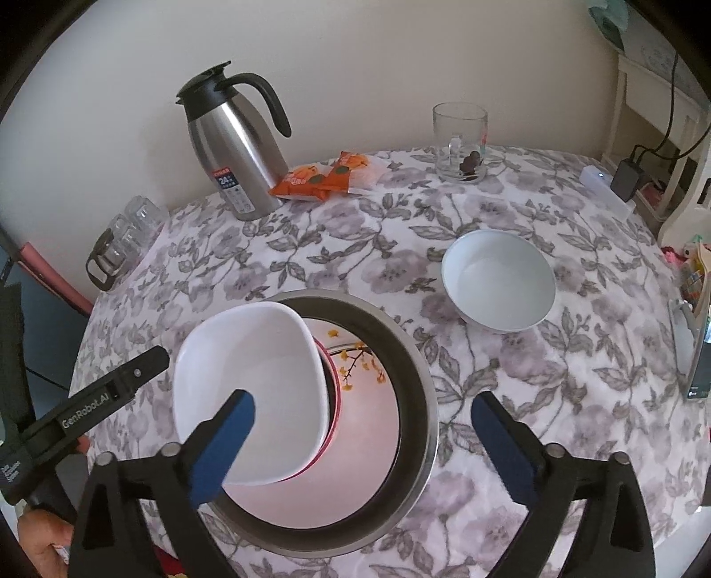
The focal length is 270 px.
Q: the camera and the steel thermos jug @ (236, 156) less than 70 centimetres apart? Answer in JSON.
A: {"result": true}
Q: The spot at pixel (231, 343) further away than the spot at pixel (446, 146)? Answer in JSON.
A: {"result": false}
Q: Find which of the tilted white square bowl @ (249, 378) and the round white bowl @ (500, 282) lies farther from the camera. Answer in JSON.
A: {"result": "round white bowl"}
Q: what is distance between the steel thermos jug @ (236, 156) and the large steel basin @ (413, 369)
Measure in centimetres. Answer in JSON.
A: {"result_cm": 37.8}
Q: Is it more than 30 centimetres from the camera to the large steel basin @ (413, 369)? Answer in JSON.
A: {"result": false}
